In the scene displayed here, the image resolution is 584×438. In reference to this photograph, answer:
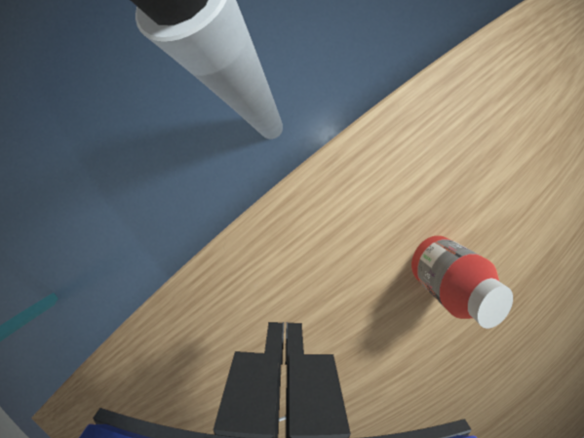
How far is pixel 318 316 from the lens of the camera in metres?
0.25

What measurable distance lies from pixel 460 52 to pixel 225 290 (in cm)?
31.4

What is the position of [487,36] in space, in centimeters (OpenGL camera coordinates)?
(19.7, 18.5, -19.4)

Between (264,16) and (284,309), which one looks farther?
(264,16)

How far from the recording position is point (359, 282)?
240 mm

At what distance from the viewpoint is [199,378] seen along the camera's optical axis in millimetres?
266

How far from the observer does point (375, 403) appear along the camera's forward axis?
0.879ft

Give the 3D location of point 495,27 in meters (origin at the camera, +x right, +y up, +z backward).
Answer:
(0.211, 0.200, -0.191)

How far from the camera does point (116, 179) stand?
3.554 ft

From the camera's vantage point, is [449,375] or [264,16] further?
[264,16]

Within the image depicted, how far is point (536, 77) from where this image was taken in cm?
19.8

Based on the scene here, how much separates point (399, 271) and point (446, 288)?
0.07 metres

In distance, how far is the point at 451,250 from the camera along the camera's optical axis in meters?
0.19

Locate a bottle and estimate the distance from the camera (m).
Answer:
[461,281], 0.161 m

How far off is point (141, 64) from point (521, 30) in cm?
129.8

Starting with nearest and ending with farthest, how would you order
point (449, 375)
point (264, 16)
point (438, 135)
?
point (438, 135) < point (449, 375) < point (264, 16)

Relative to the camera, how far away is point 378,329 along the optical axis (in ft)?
0.82

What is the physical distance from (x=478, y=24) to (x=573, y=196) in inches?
49.47
